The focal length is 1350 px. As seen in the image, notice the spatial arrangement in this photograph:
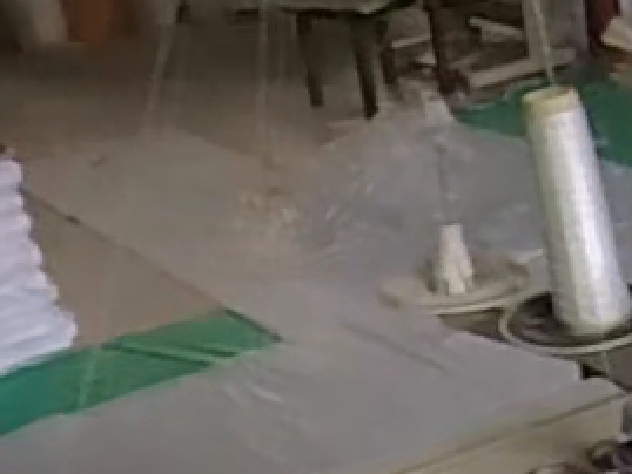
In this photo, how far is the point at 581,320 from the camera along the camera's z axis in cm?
93.2

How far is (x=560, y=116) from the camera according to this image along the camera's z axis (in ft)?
2.945

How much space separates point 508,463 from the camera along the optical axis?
53.4cm

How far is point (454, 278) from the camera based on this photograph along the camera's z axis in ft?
3.457

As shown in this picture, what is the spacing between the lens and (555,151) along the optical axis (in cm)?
90.4

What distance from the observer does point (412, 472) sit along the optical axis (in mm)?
543

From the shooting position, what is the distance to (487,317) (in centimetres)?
104.7

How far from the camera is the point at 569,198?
0.910m

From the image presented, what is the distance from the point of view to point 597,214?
921mm
